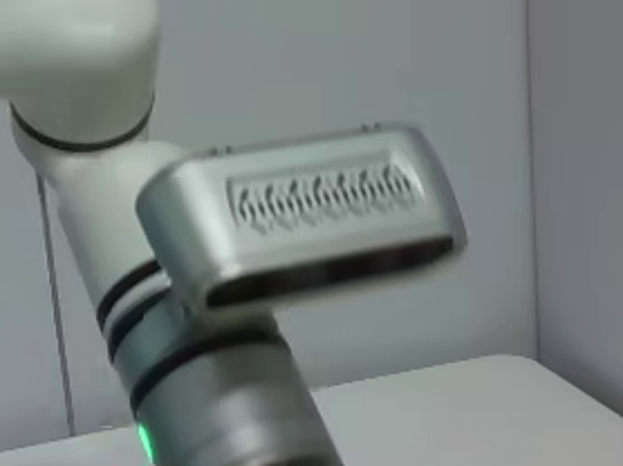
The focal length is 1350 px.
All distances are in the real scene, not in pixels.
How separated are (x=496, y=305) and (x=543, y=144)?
13.3 cm

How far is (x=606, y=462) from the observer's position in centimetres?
87.3

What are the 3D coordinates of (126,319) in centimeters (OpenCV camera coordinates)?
(-6.9, 3.3, 50.8)

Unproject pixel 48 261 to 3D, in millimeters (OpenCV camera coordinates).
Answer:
(-182, 20, 927)

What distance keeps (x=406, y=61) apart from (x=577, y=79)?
0.12 meters

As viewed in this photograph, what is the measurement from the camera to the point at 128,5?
52.0cm

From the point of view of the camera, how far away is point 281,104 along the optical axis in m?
0.95

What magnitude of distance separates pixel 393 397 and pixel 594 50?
0.28 meters

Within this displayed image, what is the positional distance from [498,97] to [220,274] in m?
0.62

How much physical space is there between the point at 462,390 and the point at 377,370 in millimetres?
75

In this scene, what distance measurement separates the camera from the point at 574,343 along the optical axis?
3.304ft

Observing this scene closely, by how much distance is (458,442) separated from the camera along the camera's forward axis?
0.91 meters

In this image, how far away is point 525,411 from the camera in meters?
0.95

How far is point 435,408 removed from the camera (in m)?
0.96

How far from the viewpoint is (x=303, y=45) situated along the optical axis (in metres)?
0.94

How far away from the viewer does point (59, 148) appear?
55.7cm

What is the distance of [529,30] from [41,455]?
1.507 ft

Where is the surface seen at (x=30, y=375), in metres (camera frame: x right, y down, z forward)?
(-0.197, 0.100, 0.944)
